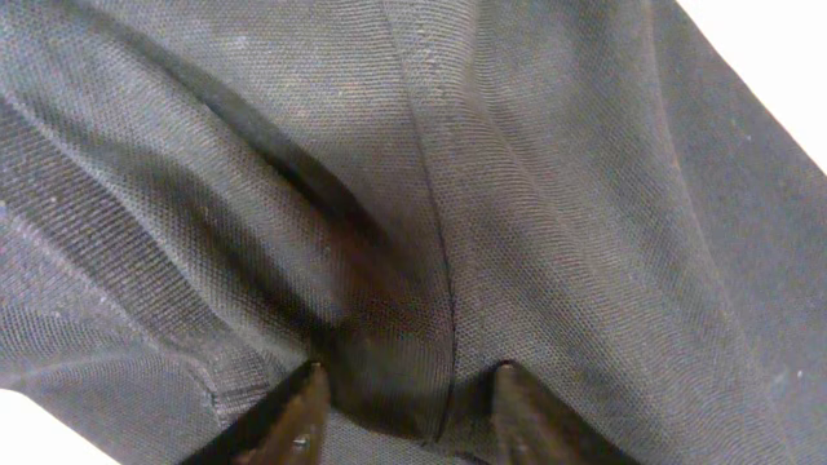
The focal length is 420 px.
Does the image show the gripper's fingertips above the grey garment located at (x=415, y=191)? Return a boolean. False.
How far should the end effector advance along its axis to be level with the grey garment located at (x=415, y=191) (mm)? 16 millimeters.
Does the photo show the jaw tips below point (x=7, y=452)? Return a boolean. False.
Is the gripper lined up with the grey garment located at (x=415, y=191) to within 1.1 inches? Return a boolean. False
